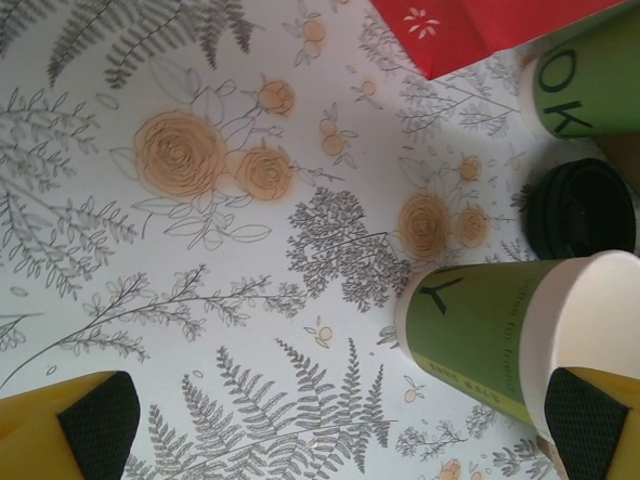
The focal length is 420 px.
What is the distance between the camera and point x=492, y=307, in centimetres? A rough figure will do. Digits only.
18

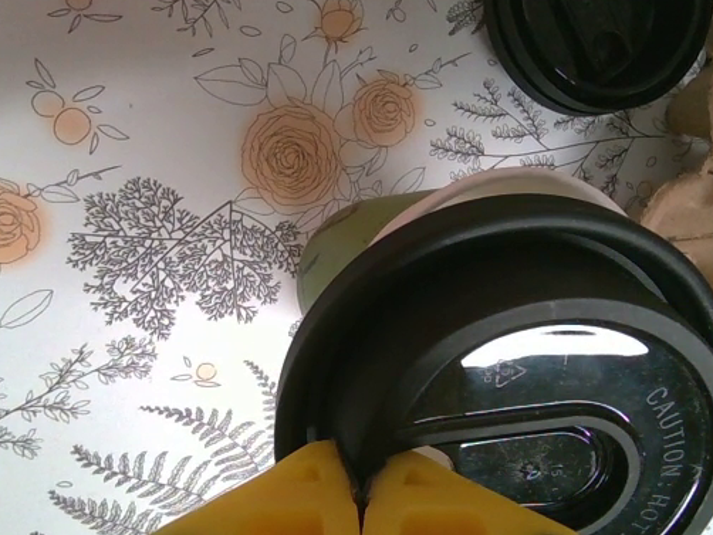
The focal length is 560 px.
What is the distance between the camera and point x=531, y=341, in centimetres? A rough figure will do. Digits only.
9

